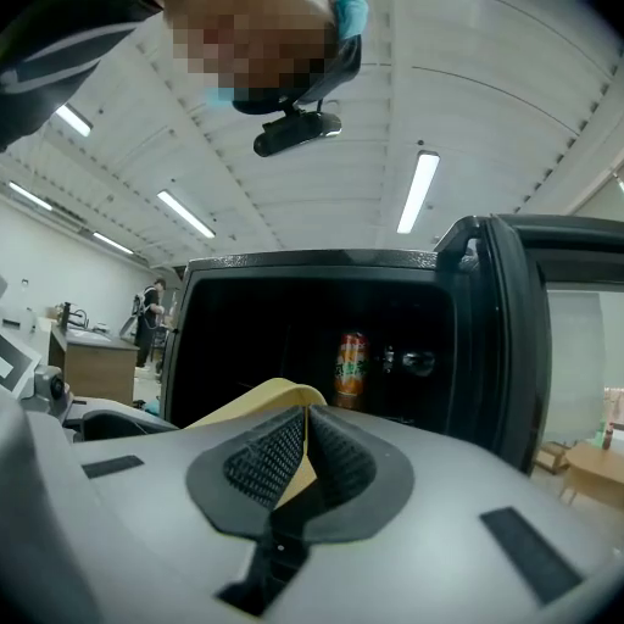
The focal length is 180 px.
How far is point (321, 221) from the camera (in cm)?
333.3
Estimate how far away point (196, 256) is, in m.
5.002
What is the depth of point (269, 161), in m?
2.137
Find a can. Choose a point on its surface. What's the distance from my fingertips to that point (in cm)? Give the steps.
Where the fingertips would meet: pixel (293, 395), depth ≈ 10.7 cm
Can: pixel (350, 360), depth ≈ 31.4 cm
Forward = object depth − fingertip depth = 31.4 − 10.7 = 20.7 cm
Right of the fingertips ≈ 8.6 cm
Down from the fingertips ≈ 3.7 cm
Distance = √(forward² + right² + down²) = √(20.7² + 8.6² + 3.7²) = 22.7 cm
